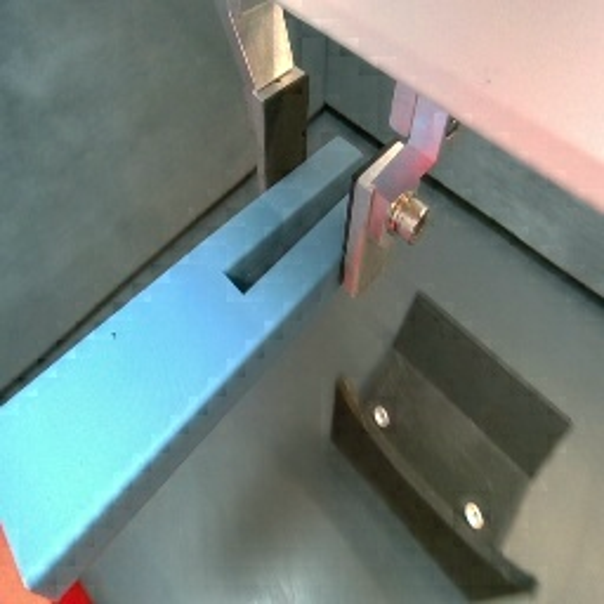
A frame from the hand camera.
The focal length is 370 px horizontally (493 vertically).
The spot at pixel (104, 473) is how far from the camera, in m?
Estimated at 0.09 m.
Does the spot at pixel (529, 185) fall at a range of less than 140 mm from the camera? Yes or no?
No.
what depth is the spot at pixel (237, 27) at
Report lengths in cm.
Looks like 12 cm.
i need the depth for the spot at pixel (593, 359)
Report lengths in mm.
Maybe 298 mm.
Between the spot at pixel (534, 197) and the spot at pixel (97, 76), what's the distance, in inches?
I'd say 16 in.
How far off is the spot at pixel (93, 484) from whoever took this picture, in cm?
Approximately 9 cm.
